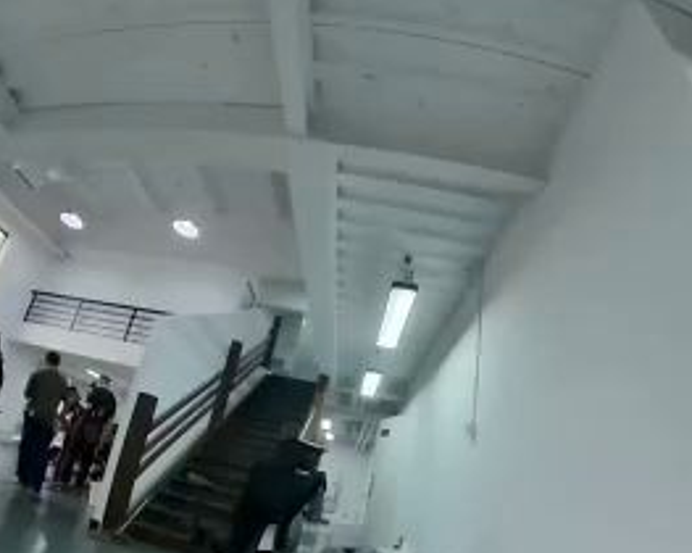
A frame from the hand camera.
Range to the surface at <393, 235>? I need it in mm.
Close to 2770 mm.
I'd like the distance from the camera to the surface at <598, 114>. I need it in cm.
It's roughly 140.8 cm from the lens.
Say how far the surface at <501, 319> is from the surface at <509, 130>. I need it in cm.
Roughly 102.3 cm.
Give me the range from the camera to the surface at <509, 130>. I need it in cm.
Close to 184.3 cm.
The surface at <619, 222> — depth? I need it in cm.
It's 116.6 cm away.
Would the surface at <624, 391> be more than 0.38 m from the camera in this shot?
yes
